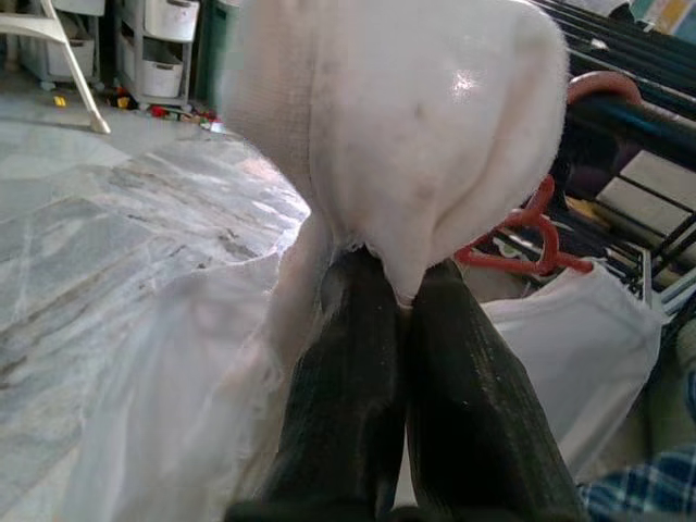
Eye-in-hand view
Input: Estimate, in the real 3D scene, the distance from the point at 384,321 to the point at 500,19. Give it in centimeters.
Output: distance from the point at 384,321 to the point at 500,19 is roughly 4.9 centimetres
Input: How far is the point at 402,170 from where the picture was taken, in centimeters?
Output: Relative to the camera, the point at 402,170 sits at a depth of 6.6 centimetres.
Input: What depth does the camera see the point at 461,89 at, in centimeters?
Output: The camera sees the point at 461,89 at a depth of 6.6 centimetres.
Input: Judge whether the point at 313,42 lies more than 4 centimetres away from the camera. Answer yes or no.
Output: yes
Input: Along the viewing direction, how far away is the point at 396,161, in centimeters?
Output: The point at 396,161 sits 6.6 centimetres from the camera.
